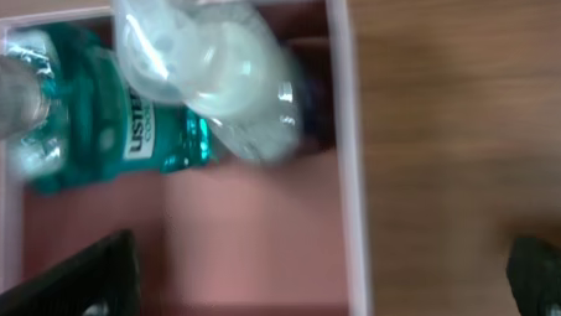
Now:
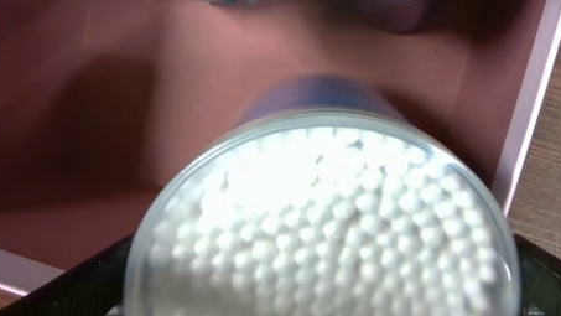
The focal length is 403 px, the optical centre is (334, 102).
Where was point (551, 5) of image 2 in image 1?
[343, 139]
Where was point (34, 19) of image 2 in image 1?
[83, 216]
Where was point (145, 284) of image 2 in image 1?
moved
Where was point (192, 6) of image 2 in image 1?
[180, 175]
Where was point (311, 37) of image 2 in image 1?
[259, 171]
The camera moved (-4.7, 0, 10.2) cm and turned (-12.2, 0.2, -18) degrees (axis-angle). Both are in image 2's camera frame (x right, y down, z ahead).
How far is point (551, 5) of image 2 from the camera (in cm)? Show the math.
Match in image 1: (343, 139)
Lens distortion: small
With the camera's turn undone = (343, 139) rotated by (12.2, -0.2, 18) degrees = (343, 55)
Disparity in x = 343 - 551 = -208 px
Pixels from centre = 343 - 334 = 9 px
Depth = (focal length · move right - pixels from centre · move ahead) / disparity = (403 · (-4.7) - 9 · 10.2) / (-208) = (-1894.1 - 91.8) / (-208) = -1985.9 / (-208) = 9.5 cm
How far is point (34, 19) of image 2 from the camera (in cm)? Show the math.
Match in image 1: (83, 216)
Lens distortion: small
With the camera's turn undone = (83, 216) rotated by (12.2, -0.2, 18) degrees = (76, 48)
Disparity in x = 76 - 34 = 42 px
Pixels from centre = 76 - 334 = -258 px
Depth = (focal length · move right - pixels from centre · move ahead) / disparity = (403 · (-4.7) - (-258) · 10.2) / 42 = (-1894.1 - (-2631.6)) / 42 = 737.5 / 42 = 17.6 cm
